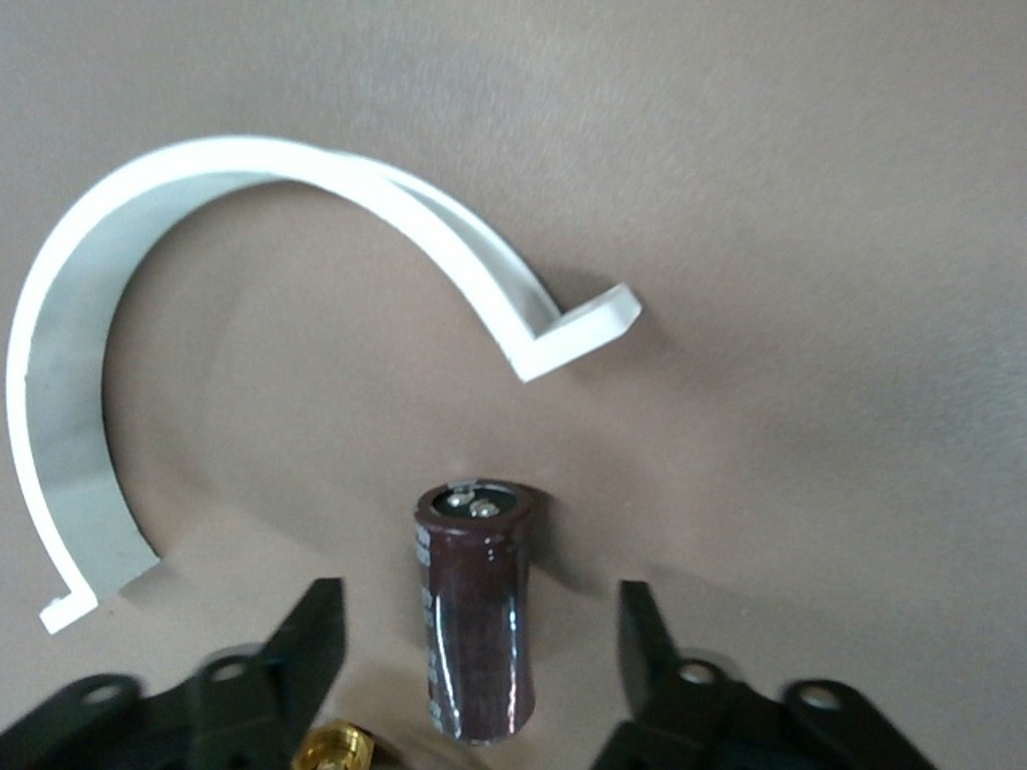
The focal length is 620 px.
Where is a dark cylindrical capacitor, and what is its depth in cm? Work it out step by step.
Pixel: (472, 522)
Endpoints: (423, 612), (524, 611)
Apparent span = √((524 − 423)² + (612 − 611)²) = 101 px
Physical span ≈ 2.5 cm
Depth = focal length × physical span / apparent span = 620 × 2.5 / 101 = 15.3 cm
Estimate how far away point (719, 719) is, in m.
0.10
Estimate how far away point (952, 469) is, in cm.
14.1
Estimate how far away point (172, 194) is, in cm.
15.4
